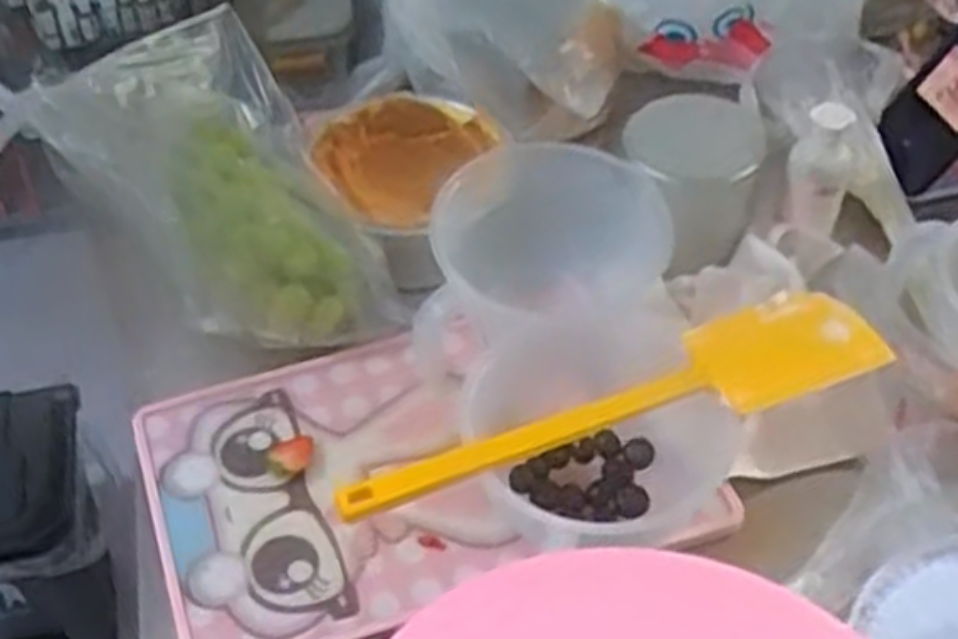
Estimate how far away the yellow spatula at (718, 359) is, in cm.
67.9
